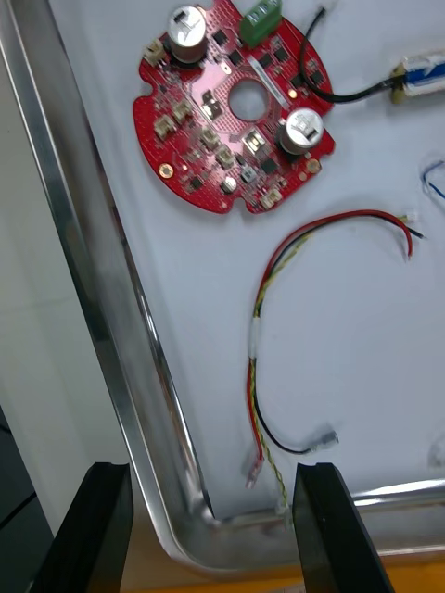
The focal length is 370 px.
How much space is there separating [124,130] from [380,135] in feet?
0.402

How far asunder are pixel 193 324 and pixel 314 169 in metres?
0.100

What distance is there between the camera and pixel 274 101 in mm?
166

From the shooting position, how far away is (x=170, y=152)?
0.167 m

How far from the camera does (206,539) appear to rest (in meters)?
0.219

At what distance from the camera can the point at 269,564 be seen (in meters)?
0.210

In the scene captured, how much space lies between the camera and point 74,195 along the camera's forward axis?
162mm

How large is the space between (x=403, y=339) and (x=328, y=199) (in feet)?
0.280

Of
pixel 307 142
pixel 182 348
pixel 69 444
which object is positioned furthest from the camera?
pixel 69 444

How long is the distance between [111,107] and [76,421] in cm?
18.3

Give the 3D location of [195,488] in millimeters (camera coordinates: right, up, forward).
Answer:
(-12, -119, 225)

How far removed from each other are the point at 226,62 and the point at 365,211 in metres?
0.095

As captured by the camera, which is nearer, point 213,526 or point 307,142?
point 307,142

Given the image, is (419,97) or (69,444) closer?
(419,97)

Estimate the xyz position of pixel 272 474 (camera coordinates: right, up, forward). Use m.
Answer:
(0.035, -0.110, 0.223)

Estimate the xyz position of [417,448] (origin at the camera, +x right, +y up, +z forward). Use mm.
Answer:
(118, -89, 211)

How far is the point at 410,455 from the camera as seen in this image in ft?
0.696

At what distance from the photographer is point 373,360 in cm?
19.9

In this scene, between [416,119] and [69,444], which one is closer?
[416,119]

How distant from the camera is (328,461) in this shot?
219 millimetres

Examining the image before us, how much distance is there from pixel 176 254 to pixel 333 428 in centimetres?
13.4

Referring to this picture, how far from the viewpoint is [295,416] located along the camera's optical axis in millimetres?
212

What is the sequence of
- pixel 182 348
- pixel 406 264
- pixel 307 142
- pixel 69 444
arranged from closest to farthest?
pixel 307 142 → pixel 406 264 → pixel 182 348 → pixel 69 444
